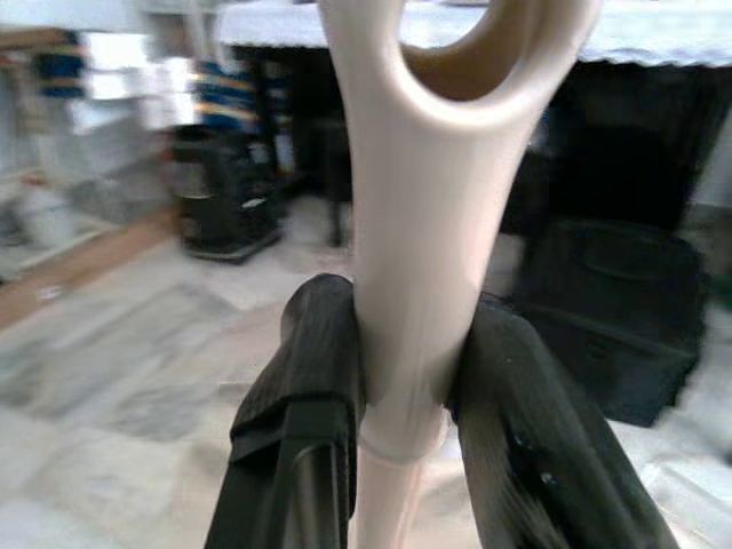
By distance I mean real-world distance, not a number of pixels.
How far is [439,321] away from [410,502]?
0.245ft

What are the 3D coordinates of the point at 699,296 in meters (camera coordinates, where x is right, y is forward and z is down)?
(0.670, 0.939, 0.047)

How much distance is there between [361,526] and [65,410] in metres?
1.13

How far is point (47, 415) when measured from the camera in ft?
3.30

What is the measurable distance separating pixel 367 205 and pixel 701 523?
3.379 ft

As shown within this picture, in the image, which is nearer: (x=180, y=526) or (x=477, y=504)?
(x=477, y=504)

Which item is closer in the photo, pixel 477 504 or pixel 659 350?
pixel 477 504

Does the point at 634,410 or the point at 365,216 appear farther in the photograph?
the point at 634,410

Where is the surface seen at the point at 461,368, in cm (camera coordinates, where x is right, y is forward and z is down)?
(1.7, 8.6, 1.8)

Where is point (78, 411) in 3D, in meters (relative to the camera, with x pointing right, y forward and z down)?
(-0.651, 1.009, 0.305)

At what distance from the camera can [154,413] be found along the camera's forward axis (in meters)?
1.00

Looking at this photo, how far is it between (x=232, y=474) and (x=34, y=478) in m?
1.11

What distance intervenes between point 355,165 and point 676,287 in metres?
1.10

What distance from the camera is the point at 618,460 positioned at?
0.221ft

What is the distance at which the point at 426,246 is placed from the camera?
0.07 metres

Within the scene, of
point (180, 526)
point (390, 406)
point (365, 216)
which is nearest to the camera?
point (365, 216)

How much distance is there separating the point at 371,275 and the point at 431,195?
1.8 cm

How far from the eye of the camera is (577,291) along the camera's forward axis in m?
0.96

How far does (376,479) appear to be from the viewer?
11.5 cm

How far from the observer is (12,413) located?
39.95 inches

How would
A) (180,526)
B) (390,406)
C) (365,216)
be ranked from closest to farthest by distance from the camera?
(365,216) < (390,406) < (180,526)

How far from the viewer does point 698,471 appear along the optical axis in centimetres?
87.0

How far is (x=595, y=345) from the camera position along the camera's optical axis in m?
0.89
